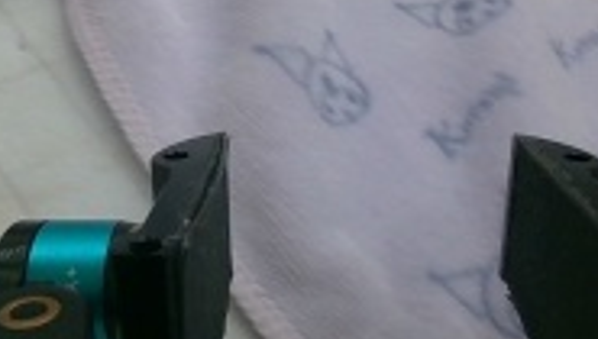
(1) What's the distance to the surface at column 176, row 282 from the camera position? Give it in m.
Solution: ~0.071 m
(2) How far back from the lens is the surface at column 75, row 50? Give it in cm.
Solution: ~15.6 cm
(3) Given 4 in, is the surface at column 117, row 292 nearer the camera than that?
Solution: yep
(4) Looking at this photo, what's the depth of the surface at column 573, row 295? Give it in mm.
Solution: ~85 mm
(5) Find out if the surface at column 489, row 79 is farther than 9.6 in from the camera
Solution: nope
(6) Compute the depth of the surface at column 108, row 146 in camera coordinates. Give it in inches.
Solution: ~5.6 in
